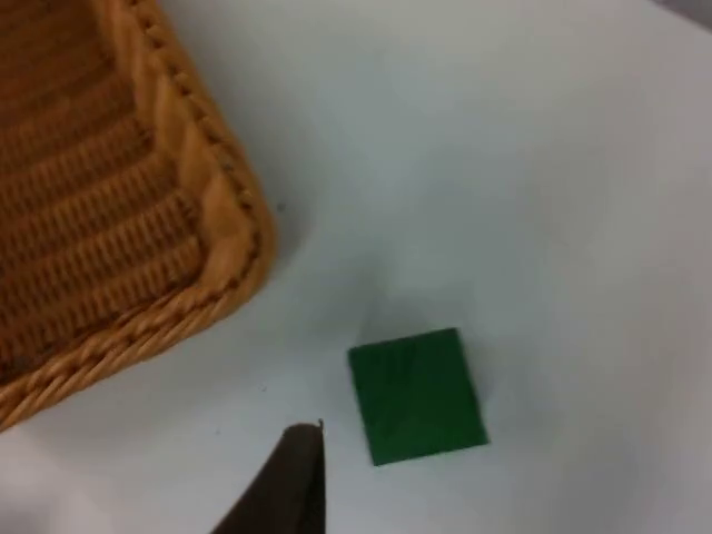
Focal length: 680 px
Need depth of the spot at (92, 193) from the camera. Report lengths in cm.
33.8 cm
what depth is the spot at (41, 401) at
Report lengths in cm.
26.4 cm
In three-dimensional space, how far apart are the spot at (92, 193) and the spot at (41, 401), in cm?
11.7 cm
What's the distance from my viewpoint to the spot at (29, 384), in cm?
26.6 cm
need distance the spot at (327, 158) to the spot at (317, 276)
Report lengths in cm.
6.4 cm
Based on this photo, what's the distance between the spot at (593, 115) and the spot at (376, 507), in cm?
22.8 cm
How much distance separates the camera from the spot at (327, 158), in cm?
35.3 cm
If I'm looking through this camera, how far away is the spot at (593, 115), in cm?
35.7 cm
